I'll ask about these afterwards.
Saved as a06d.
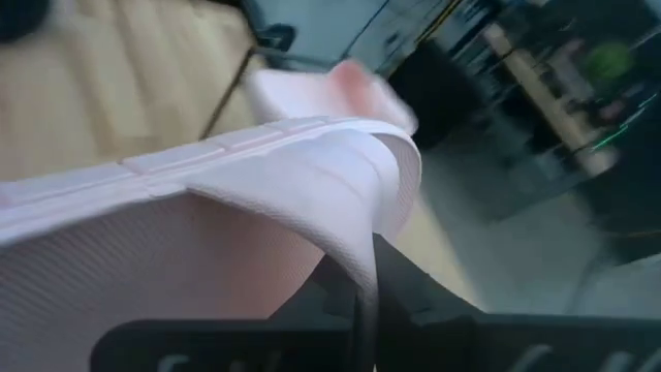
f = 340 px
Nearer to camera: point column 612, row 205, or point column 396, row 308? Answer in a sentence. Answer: It's point column 396, row 308.
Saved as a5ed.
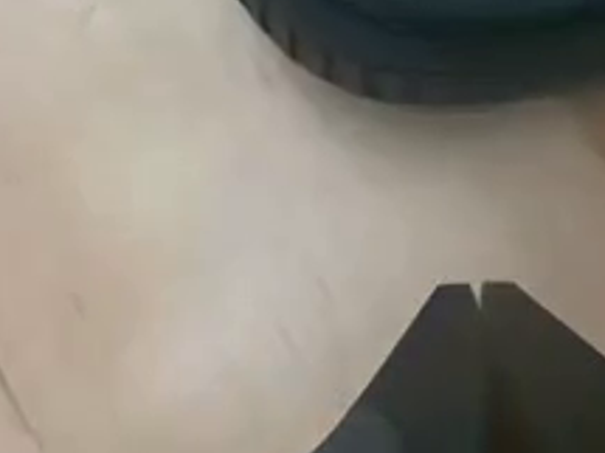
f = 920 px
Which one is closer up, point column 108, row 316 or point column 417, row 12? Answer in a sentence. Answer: That would be point column 417, row 12.
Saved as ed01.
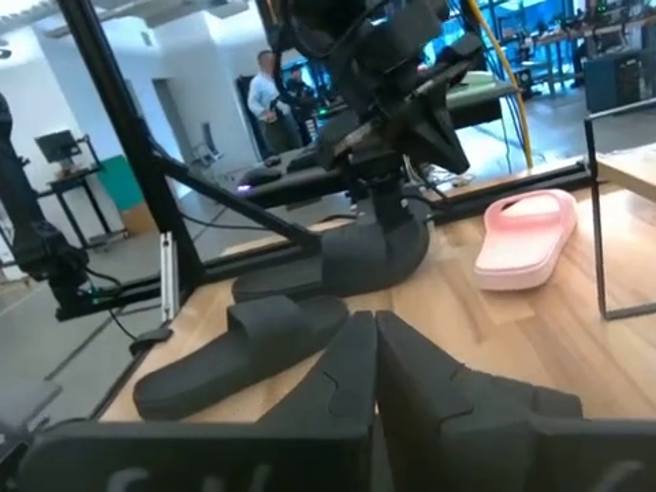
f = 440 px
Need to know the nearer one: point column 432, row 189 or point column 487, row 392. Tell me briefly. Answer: Closer: point column 487, row 392
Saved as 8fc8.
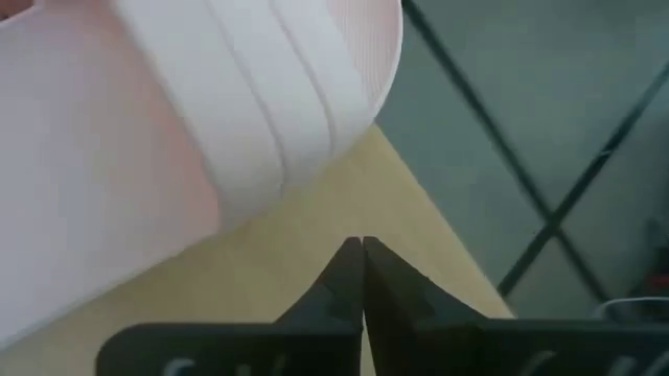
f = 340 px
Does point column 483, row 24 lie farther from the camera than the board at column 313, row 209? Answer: yes
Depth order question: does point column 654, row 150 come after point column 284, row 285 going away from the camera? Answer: yes
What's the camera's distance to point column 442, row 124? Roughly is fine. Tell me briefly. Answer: 1.4 m, roughly.
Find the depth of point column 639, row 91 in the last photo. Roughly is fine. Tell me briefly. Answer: Looks like 1.9 m.
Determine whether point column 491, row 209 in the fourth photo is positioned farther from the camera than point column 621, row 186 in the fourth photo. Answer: no
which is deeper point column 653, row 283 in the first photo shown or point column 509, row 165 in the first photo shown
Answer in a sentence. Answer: The farther one is point column 653, row 283 in the first photo shown.
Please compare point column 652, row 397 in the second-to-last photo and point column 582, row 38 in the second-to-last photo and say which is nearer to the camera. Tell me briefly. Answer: point column 652, row 397 in the second-to-last photo
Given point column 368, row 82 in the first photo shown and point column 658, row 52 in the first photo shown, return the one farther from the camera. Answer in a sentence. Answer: That would be point column 658, row 52 in the first photo shown.
